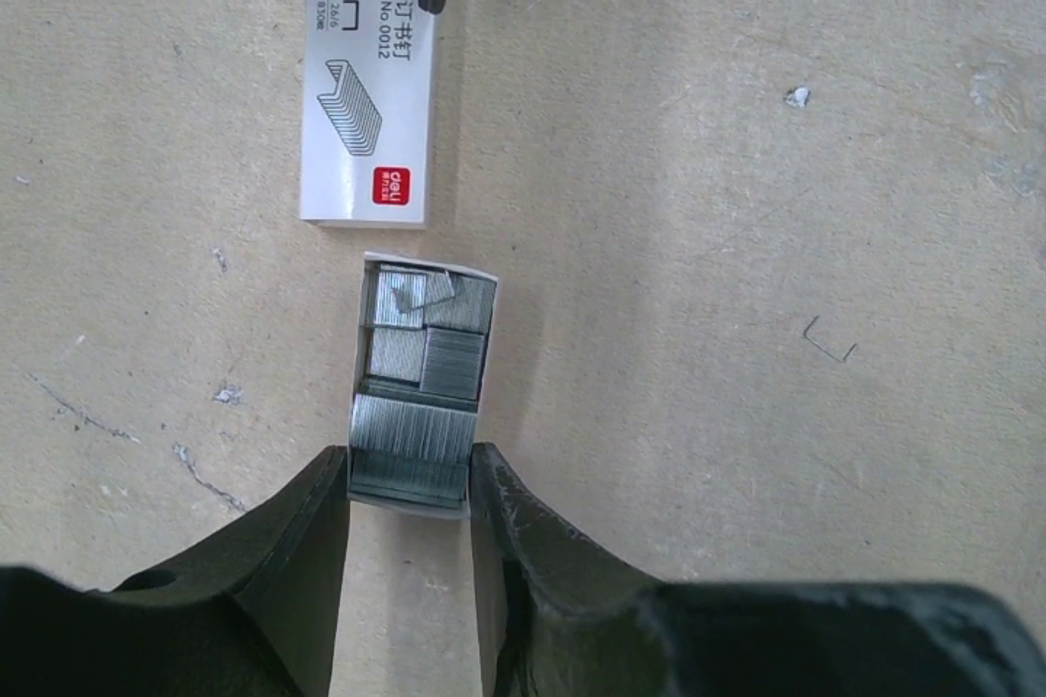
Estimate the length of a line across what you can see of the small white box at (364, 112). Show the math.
True size ≈ 2.9 cm
Opposite edges: (304, 110), (429, 115)
Size in the image = √((429 - 304)² + (115 - 110)²) = 125 px
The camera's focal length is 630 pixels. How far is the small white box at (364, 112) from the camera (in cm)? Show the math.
Depth = focal length × true size / size in the image = 630 × 2.9 / 125 = 14.6 cm
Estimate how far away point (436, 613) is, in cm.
16.9
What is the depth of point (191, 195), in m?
0.165
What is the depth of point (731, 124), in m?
0.155
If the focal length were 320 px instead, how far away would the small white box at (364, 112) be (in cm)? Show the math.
Depth = focal length × true size / size in the image = 320 × 2.9 / 125 = 7.4 cm
